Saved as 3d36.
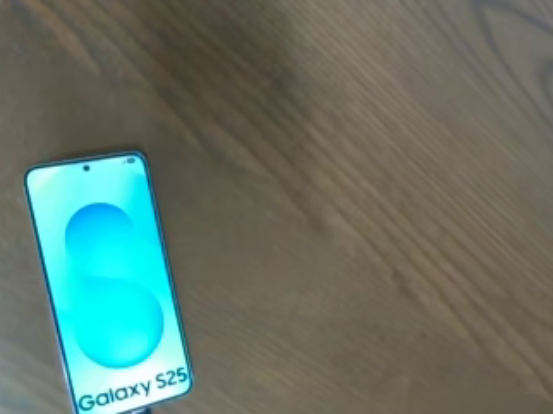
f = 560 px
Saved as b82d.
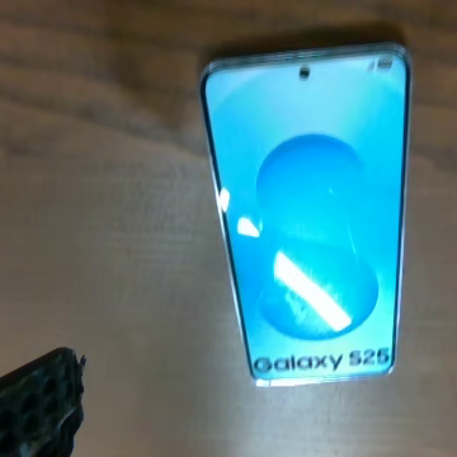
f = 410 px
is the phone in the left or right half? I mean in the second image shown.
right
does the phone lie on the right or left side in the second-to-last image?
left
